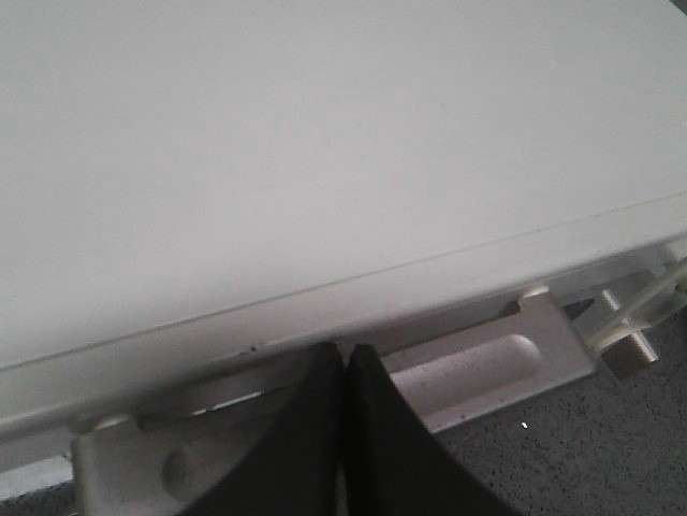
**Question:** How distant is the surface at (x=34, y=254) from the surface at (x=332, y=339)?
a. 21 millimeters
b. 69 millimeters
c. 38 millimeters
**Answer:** b. 69 millimeters

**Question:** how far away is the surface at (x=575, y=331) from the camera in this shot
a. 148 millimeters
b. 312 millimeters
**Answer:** a. 148 millimeters

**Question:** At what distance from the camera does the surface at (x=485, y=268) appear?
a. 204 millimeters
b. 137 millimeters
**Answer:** b. 137 millimeters

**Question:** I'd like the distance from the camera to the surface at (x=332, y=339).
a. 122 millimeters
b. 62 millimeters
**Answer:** a. 122 millimeters

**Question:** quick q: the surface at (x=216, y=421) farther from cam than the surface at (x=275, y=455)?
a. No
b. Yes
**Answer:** b. Yes

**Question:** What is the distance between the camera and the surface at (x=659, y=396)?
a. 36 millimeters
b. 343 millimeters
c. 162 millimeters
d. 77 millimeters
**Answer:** b. 343 millimeters

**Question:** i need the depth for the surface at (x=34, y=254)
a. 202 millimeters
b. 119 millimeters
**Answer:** b. 119 millimeters

